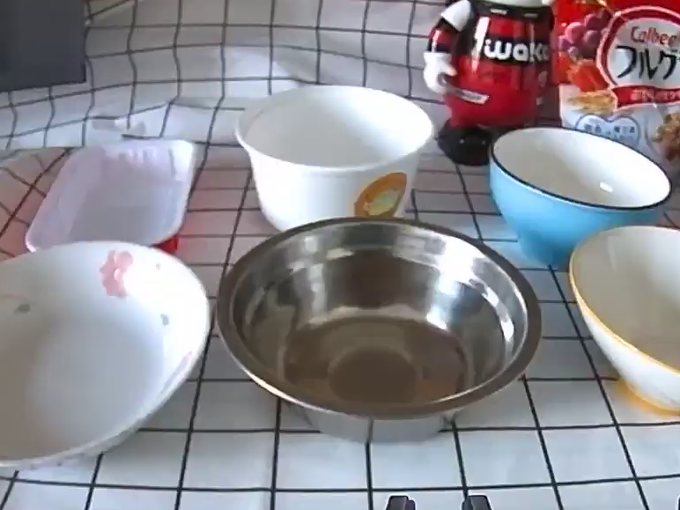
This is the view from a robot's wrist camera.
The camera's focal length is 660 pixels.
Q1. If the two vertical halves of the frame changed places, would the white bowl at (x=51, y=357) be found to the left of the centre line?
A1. No.

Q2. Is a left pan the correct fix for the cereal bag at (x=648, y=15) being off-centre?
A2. No.

